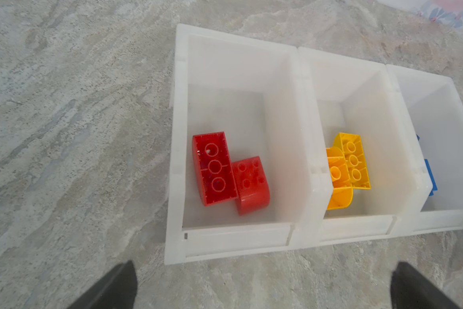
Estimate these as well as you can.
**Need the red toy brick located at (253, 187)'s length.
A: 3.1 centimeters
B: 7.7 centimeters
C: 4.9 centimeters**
C: 4.9 centimeters

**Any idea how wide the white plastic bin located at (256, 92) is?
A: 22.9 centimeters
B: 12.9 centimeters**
B: 12.9 centimeters

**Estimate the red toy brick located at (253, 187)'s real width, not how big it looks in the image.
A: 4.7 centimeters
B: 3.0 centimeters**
B: 3.0 centimeters

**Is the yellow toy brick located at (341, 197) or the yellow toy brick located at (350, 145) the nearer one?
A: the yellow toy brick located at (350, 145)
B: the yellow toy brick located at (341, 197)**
B: the yellow toy brick located at (341, 197)

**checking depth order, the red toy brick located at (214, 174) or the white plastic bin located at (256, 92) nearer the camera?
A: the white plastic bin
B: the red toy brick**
B: the red toy brick

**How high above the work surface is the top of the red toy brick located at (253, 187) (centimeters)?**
2.7 centimeters.

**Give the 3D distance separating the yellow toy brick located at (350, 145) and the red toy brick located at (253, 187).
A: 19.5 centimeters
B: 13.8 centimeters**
B: 13.8 centimeters

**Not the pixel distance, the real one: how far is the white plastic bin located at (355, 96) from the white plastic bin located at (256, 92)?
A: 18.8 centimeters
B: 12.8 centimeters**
B: 12.8 centimeters

